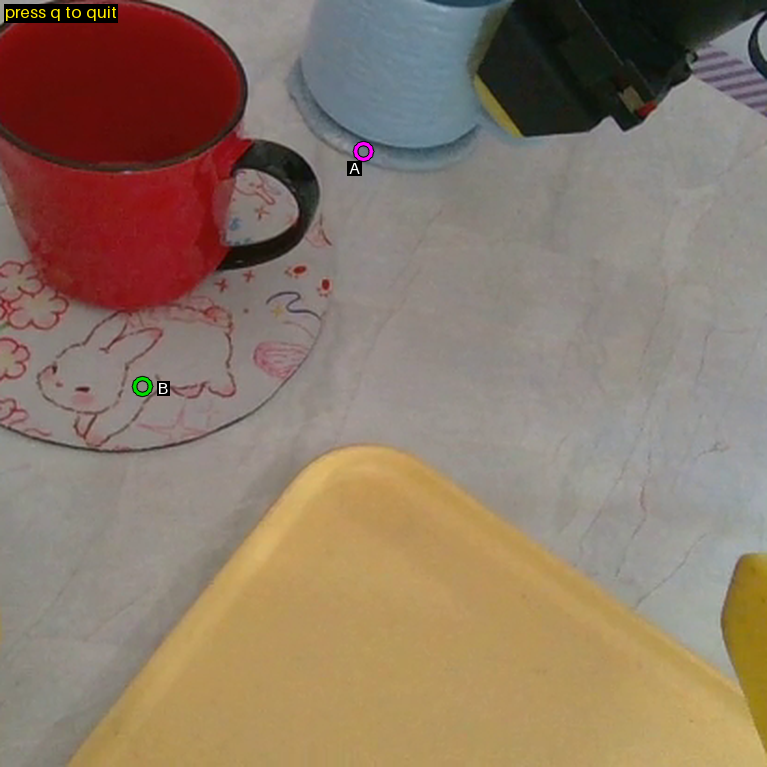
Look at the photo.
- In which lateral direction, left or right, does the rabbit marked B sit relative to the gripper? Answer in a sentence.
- In the photo, the rabbit marked B is found to the left of the gripper.
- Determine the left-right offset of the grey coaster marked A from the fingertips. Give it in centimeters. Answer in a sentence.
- I need to move sideways to line up with the grey coaster marked A, and the move is 0.6 cm to the right.
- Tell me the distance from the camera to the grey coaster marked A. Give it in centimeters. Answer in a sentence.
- The grey coaster marked A has a depth from the camera of 37.2 cm.
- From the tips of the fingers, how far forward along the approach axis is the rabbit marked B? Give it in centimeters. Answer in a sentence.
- Only counting the approach direction, the rabbit marked B is forward of the fingertip plane by 17.2 cm.
